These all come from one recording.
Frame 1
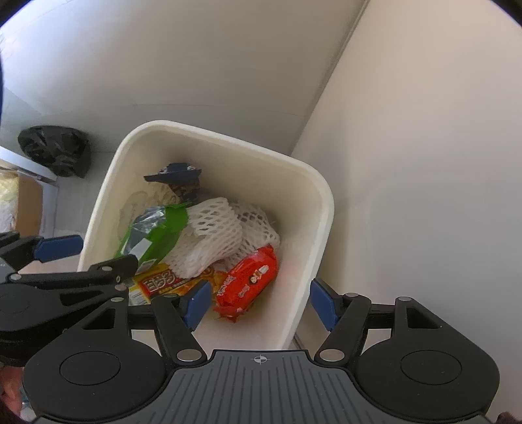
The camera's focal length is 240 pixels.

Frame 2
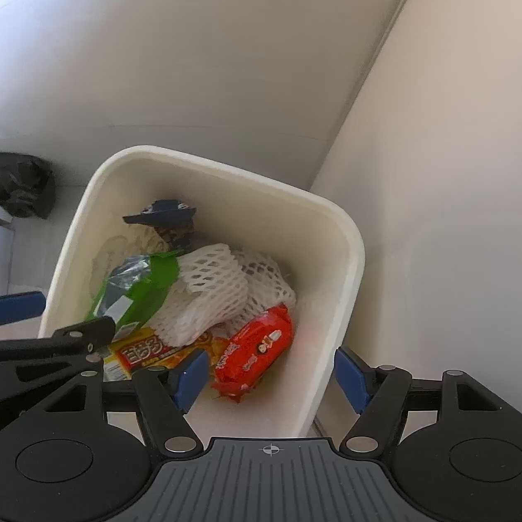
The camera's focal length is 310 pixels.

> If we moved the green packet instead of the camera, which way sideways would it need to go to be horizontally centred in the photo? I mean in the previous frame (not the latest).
right
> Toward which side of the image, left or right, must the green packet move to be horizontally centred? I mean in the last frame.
right
